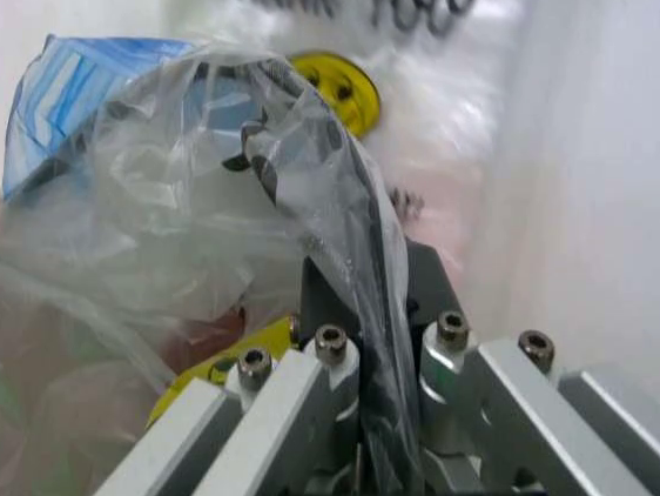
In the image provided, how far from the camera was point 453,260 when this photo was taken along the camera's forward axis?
0.338 m

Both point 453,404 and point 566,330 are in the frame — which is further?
point 566,330

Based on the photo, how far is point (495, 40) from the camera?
297 millimetres

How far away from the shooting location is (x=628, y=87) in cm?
29.7

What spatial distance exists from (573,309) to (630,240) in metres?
0.062

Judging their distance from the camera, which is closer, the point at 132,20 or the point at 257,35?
the point at 257,35

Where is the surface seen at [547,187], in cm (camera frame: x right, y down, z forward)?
(19.0, -4.0, 33.5)

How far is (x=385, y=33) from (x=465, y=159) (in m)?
0.108

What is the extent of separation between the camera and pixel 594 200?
12.72 inches

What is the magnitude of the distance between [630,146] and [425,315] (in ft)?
1.002

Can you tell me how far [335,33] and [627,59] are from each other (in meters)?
0.233

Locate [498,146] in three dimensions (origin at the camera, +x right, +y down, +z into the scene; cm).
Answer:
(13.7, -6.2, 31.2)

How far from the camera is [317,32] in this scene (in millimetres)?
355

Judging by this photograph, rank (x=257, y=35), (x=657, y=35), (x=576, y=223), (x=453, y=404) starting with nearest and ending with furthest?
1. (x=453, y=404)
2. (x=657, y=35)
3. (x=576, y=223)
4. (x=257, y=35)

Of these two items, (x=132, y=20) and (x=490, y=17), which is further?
(x=132, y=20)

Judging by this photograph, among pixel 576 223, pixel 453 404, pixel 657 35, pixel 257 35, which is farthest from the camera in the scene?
pixel 257 35

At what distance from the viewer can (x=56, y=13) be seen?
0.544 meters

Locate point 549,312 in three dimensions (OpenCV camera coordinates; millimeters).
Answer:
(202, 44, 357)

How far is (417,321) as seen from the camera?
0.099 m

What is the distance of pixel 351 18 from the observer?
340 millimetres

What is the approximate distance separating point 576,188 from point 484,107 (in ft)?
0.323

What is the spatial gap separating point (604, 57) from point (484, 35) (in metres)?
0.094

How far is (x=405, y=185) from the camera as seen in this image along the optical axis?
13.78 inches
